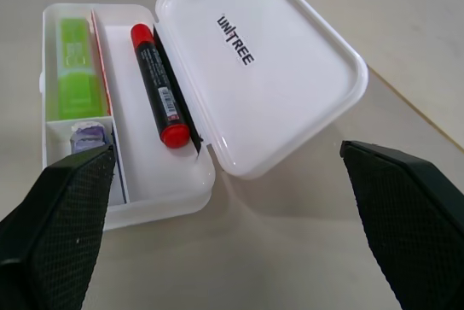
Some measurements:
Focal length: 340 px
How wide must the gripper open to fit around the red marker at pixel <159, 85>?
approx. 15 mm
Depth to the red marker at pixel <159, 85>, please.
approx. 209 mm
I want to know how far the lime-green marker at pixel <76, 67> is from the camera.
approx. 213 mm
